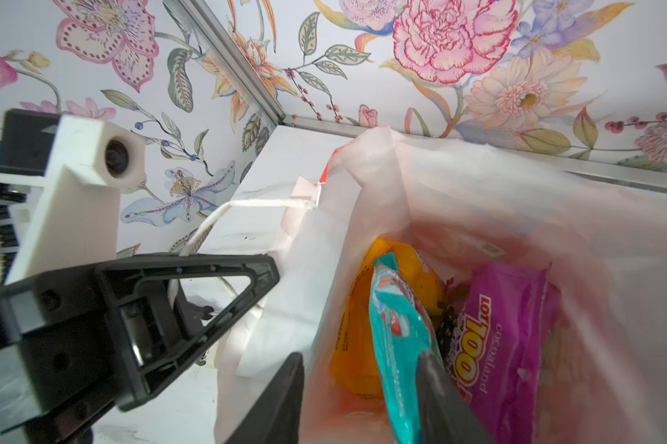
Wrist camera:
Loading items starting from the right side of the image, is the magenta packet at pixel [501, 326] loaded before or after the orange-yellow packet at pixel [355, 371]?
before
A crop window is centered on the magenta packet at pixel [501, 326]. To re-center it on the orange-yellow packet at pixel [355, 371], which way should it slide, left or right?
left
If a sensor reports each object's distance from the lens in meters, which reading would be higher, the magenta packet at pixel [501, 326] or the teal packet at pixel [403, 337]?
the magenta packet
Which of the magenta packet at pixel [501, 326] or the teal packet at pixel [403, 337] could the wrist camera touch with a shorter straight move?
the teal packet
